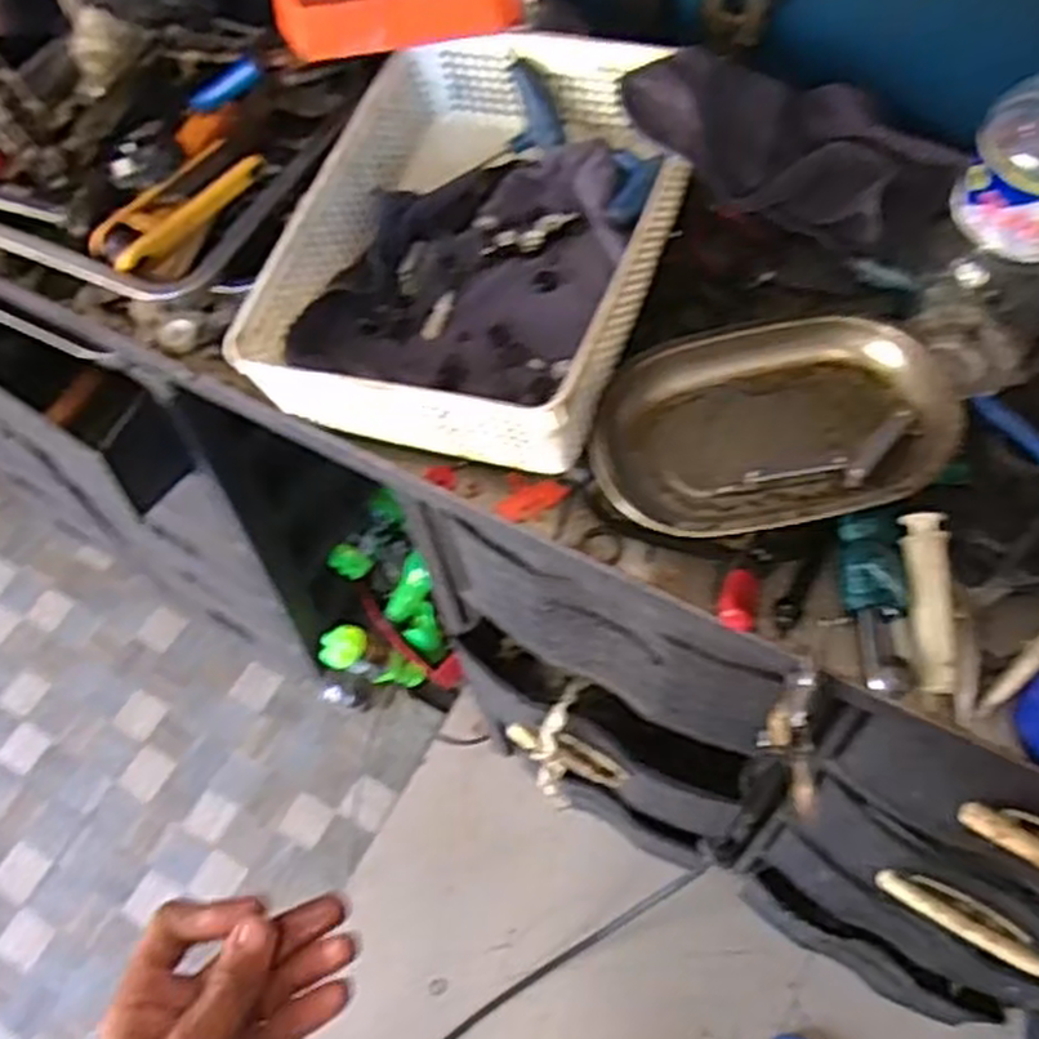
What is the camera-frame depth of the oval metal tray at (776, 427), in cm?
62.2
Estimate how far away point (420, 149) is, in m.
0.653
